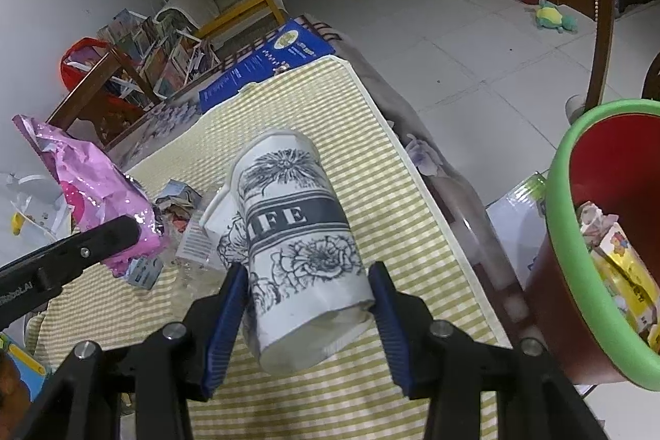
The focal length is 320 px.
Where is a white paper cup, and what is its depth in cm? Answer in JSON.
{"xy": [295, 238], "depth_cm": 10.6}
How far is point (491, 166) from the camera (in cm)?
105.2
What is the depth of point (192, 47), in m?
1.689
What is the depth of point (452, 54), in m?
1.524
